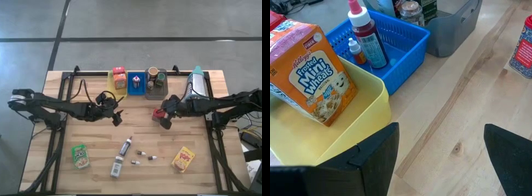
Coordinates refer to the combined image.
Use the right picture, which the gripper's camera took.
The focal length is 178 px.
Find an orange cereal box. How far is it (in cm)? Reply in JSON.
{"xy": [309, 76], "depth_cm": 19.9}
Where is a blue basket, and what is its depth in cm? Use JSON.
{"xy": [405, 40], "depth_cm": 30.3}
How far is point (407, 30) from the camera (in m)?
0.283
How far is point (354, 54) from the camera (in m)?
0.299
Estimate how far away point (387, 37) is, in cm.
32.7
